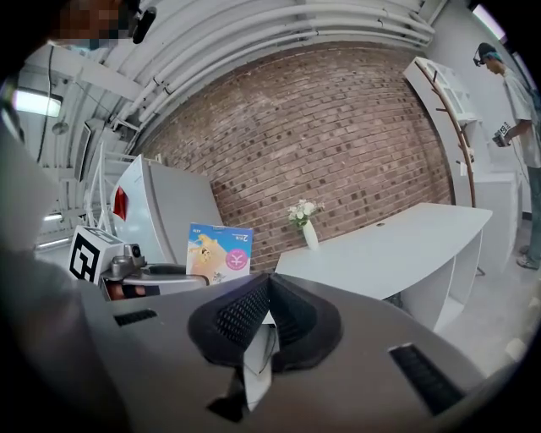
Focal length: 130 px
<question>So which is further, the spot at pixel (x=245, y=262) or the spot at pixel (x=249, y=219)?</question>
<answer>The more distant is the spot at pixel (x=249, y=219).</answer>
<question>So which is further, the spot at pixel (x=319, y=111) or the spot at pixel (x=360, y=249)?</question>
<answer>The more distant is the spot at pixel (x=319, y=111).</answer>
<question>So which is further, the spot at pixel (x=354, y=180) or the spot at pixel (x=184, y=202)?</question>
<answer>The more distant is the spot at pixel (x=354, y=180).</answer>
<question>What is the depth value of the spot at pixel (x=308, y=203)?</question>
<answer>Around 74.8 cm.</answer>
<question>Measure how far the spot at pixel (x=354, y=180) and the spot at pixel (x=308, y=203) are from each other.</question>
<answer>About 38.8 cm apart.</answer>
